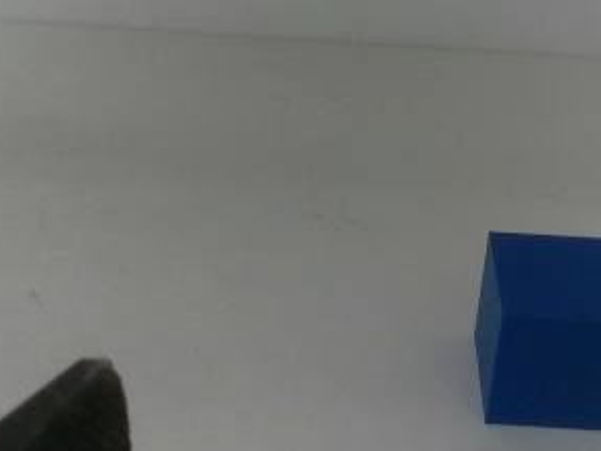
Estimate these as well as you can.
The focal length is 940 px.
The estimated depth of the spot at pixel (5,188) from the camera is 18.4in.
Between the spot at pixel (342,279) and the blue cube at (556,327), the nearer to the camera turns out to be the blue cube at (556,327).
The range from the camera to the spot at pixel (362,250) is 17.2in.
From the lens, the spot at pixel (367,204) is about 18.5in away.
